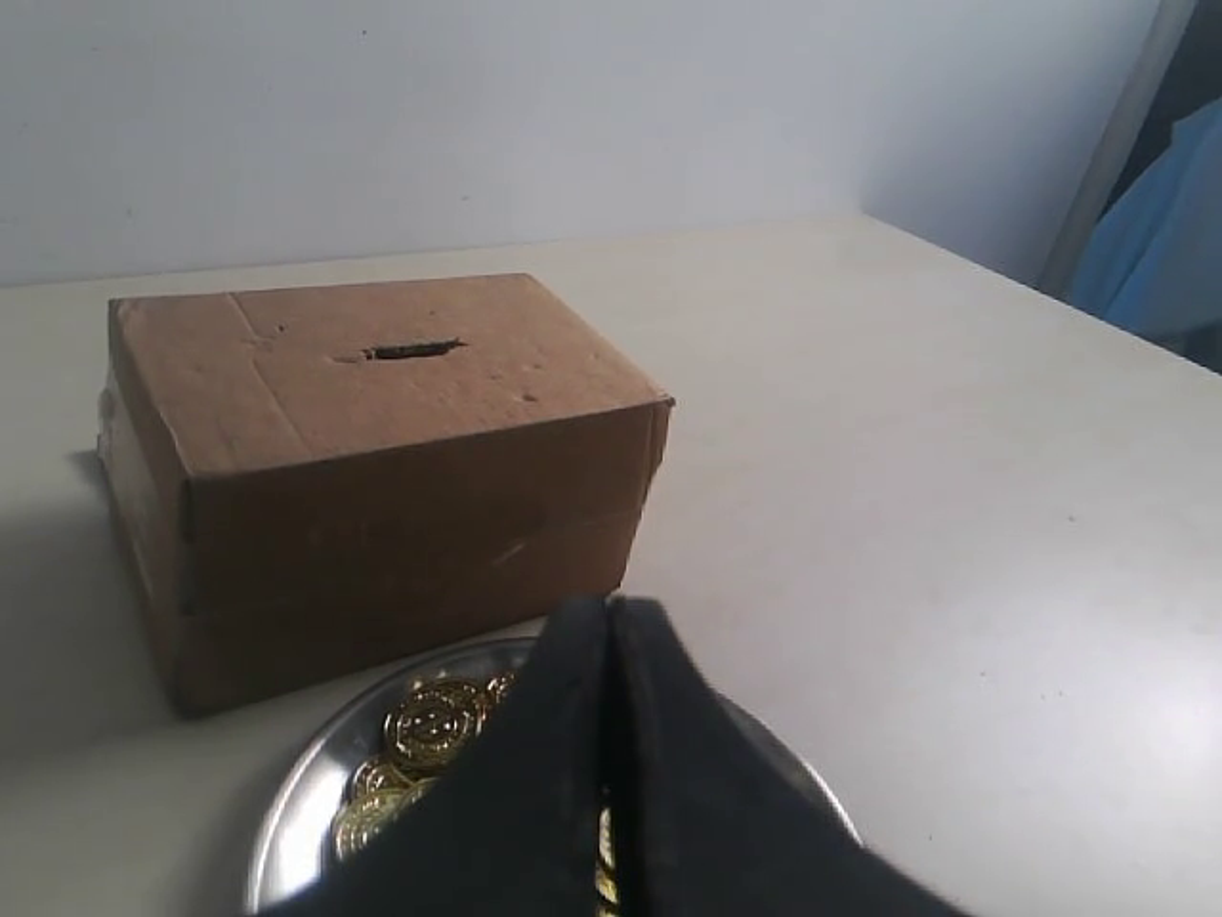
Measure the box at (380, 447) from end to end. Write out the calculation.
True size: about 22.3 cm
Opposite edges: (115, 519), (646, 377)
Size in the image = sqrt((646 - 115)^2 + (519 - 377)^2) = 550 px
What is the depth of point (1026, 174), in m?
1.224
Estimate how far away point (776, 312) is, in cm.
77.3
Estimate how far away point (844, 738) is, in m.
0.387
